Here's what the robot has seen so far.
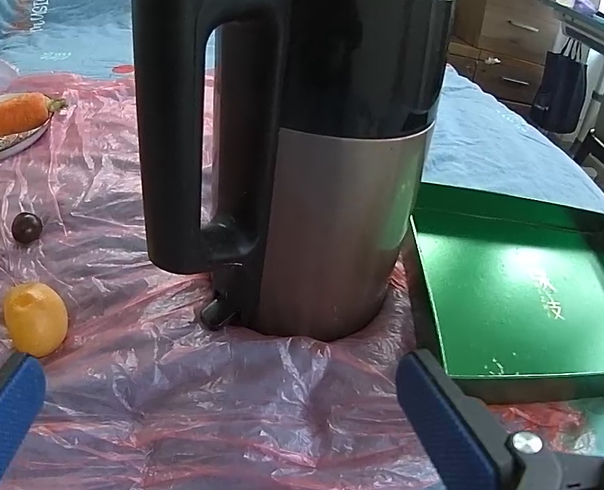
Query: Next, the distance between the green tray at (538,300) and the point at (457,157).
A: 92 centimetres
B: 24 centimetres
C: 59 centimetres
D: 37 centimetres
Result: B
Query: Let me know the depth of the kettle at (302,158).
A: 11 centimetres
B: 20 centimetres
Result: B
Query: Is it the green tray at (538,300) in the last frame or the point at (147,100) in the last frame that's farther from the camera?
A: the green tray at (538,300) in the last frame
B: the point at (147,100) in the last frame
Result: A
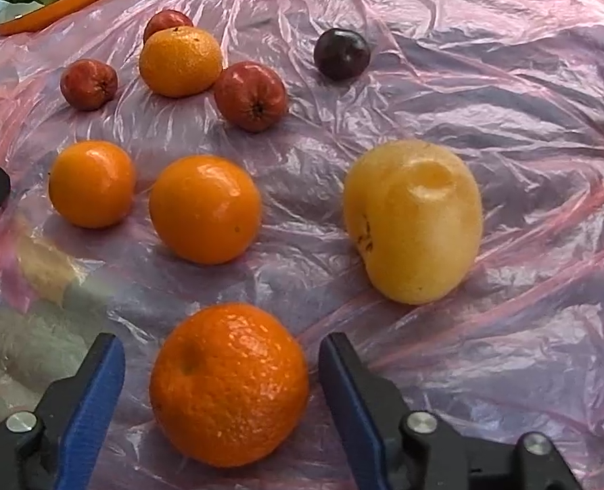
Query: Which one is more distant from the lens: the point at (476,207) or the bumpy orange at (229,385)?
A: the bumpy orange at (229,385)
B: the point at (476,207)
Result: B
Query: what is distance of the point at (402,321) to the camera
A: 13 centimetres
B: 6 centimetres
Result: A
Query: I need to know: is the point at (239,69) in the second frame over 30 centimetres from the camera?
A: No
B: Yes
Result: A
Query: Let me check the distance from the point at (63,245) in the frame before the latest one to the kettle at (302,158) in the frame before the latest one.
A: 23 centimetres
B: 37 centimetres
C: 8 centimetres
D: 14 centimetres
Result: A
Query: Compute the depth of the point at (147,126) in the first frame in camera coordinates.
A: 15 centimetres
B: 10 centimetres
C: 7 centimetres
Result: A
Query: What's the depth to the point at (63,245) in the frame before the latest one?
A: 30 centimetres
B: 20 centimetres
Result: A
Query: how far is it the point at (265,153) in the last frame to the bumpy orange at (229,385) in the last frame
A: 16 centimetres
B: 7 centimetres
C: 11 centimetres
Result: C
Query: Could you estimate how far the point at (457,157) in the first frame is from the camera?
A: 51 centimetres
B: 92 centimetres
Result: A
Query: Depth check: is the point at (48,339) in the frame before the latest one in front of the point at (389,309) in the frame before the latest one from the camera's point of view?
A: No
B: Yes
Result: B
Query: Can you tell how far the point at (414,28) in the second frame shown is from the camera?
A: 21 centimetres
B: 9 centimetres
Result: A
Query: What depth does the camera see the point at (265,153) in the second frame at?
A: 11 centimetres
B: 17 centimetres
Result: B
